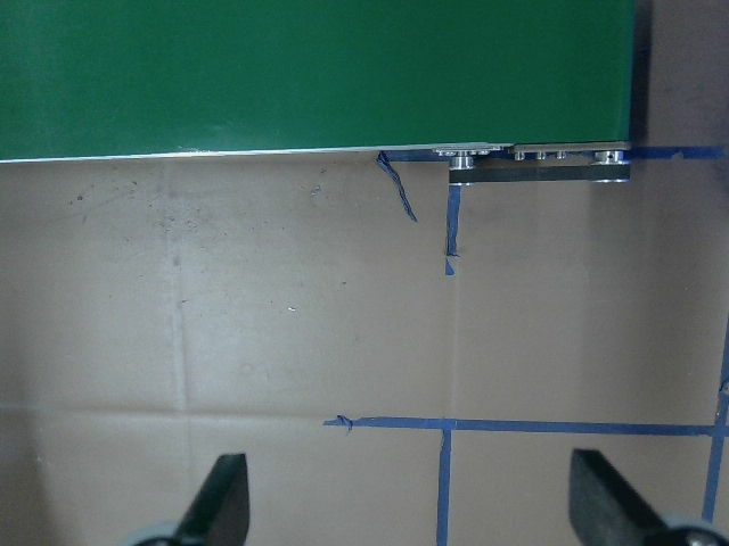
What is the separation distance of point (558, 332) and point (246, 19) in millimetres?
352

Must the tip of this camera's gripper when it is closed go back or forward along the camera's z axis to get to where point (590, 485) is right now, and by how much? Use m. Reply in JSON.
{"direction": "back", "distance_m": 0.029}

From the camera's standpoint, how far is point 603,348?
46.2 centimetres

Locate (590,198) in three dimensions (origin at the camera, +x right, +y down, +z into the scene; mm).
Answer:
(186, -62, 440)

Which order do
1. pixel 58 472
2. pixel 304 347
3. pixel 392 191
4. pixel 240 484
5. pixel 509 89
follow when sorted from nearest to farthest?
pixel 240 484 < pixel 509 89 < pixel 392 191 < pixel 304 347 < pixel 58 472

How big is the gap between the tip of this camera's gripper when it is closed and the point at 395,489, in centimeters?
37.1

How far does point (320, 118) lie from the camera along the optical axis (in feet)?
1.232

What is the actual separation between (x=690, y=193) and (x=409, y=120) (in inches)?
9.74

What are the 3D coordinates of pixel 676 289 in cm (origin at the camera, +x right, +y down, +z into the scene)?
(26.2, 1.4, 44.8)

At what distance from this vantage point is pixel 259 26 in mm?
368

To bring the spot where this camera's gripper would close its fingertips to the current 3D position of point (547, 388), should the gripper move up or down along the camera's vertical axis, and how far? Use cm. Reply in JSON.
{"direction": "down", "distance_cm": 4.5}

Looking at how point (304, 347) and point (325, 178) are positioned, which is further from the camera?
point (304, 347)

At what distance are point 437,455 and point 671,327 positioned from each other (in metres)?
0.234

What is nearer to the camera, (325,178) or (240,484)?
(240,484)

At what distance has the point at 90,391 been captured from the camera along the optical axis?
506 mm

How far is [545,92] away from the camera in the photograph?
1.186 ft

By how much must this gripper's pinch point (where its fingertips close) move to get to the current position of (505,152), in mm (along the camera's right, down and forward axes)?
(89, -146, 228)

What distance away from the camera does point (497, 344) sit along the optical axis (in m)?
0.468

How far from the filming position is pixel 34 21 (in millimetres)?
379

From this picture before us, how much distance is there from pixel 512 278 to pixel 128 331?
0.352 m

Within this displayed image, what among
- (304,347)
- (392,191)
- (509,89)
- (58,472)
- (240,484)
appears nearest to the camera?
(240,484)

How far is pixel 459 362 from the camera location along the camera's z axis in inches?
18.65

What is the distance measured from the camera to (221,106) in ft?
1.244

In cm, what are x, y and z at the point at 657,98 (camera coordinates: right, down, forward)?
(23.2, -14.0, 42.1)

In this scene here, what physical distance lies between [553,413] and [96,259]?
436 millimetres

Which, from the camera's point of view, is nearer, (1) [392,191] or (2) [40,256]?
(1) [392,191]

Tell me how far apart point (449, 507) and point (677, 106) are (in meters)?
0.402
